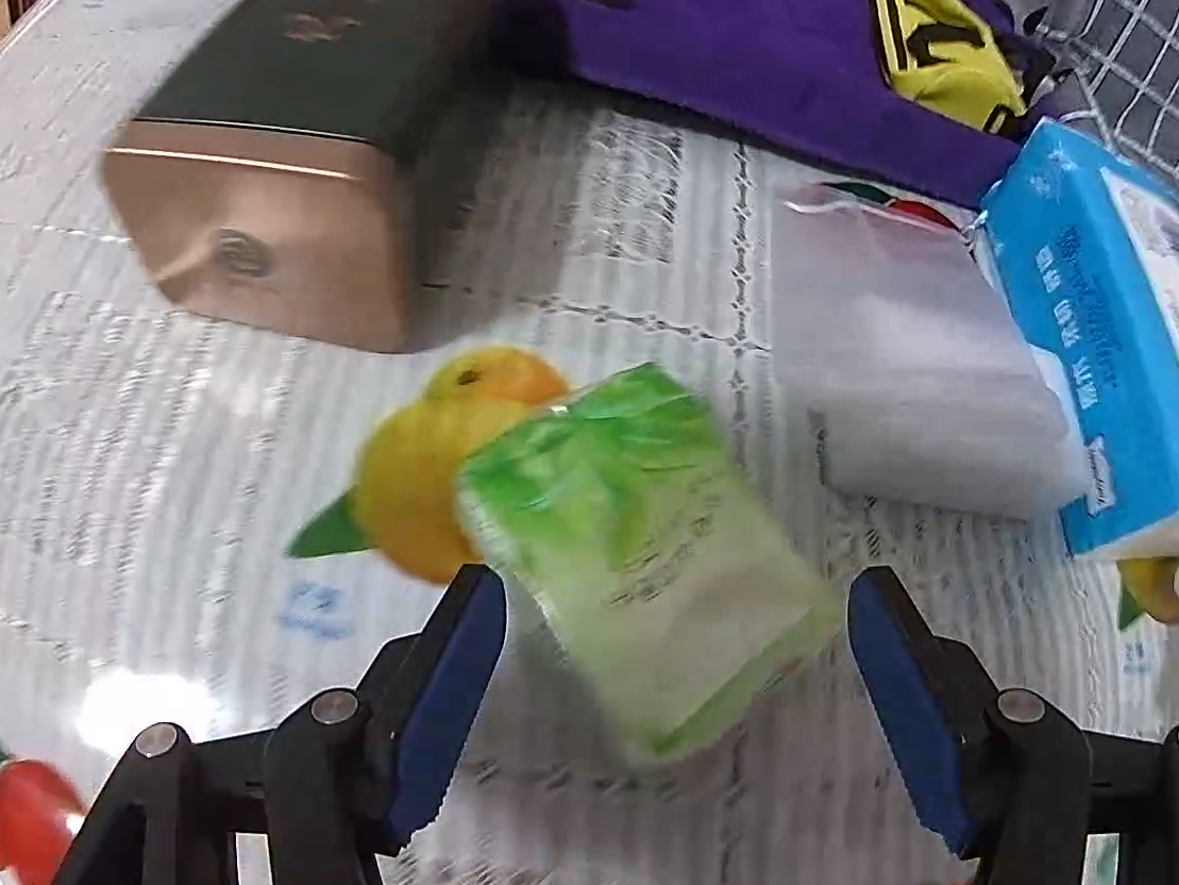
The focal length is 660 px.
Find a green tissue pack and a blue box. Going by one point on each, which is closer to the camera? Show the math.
Green tissue pack: at (613, 507), depth ≈ 12.5 cm
Blue box: at (1104, 272), depth ≈ 17.9 cm
Comparison: 12.5 < 17.9
Closer to the camera: green tissue pack
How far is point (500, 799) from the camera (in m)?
0.118
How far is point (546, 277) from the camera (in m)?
0.181
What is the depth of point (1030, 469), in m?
0.160
